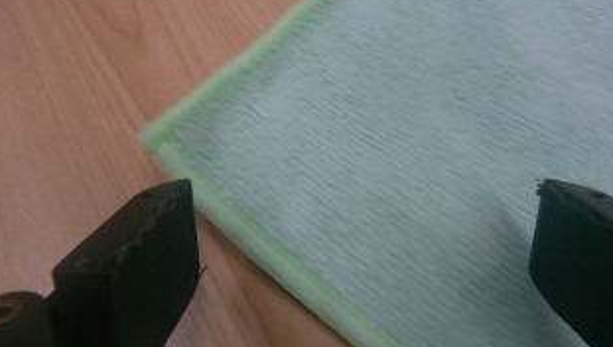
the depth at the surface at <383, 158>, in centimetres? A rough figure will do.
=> Approx. 12 cm.
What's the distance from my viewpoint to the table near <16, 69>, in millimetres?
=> Approx. 157 mm.
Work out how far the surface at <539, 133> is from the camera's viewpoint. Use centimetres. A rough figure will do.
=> Approx. 12 cm.
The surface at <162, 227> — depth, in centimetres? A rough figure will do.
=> Approx. 8 cm.
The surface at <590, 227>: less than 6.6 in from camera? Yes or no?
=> Yes.
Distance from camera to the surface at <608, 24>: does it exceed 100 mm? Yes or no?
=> Yes.
